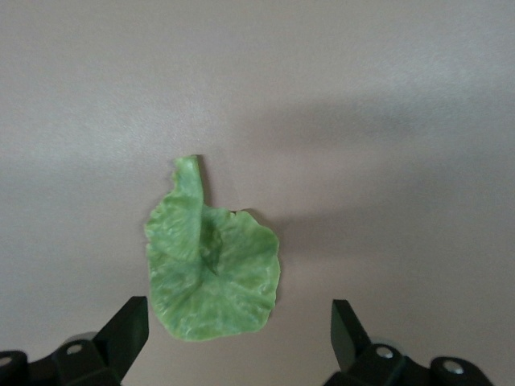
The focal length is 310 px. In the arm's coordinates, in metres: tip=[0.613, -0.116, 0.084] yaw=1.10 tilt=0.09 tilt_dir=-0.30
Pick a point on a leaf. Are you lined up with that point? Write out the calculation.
Leaf: at (213, 261)
Spot straight below the gripper: (245, 259)
Gap right in the image ≈ -0.025 m
Gap up in the image ≈ -0.002 m
Image right, in the arm's axes = (cos(yaw), sin(yaw)) = (cos(1.10), sin(1.10)) = (0.454, 0.891)
Image up, in the arm's axes = (-sin(yaw), cos(yaw)) = (-0.891, 0.454)
Move = gap right * image right + gap up * image up = -0.025 * (0.454, 0.891) + (-0.002) * (-0.891, 0.454) = (-0.010, -0.023) m
Target = tip + move = (0.613, -0.116) + (-0.010, -0.023) = (0.603, -0.139) m
Length of the move = sqrt((-0.010)^2 + (-0.023)^2) = 0.025 m
Lined up (within 0.02 m)? 0.025 >= 0.02, so no
